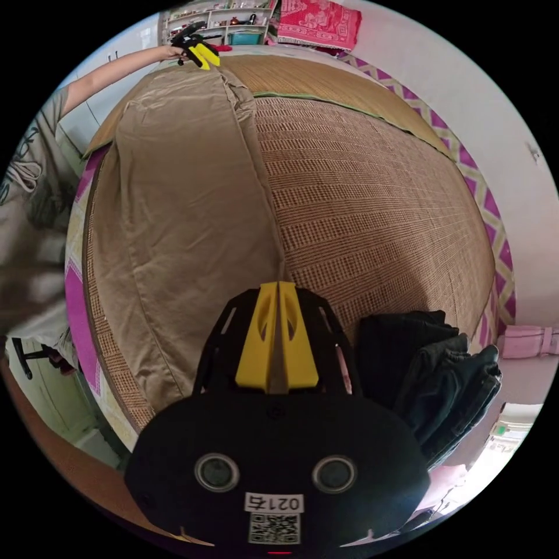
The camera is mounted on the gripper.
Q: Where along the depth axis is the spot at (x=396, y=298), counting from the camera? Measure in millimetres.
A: 398
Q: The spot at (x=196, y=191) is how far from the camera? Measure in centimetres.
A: 31.9
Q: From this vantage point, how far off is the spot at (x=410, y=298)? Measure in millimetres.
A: 412
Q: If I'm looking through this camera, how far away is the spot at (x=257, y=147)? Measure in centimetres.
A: 35.7
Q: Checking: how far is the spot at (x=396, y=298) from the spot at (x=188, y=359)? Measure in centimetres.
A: 53.6
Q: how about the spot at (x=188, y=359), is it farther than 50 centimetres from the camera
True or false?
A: False
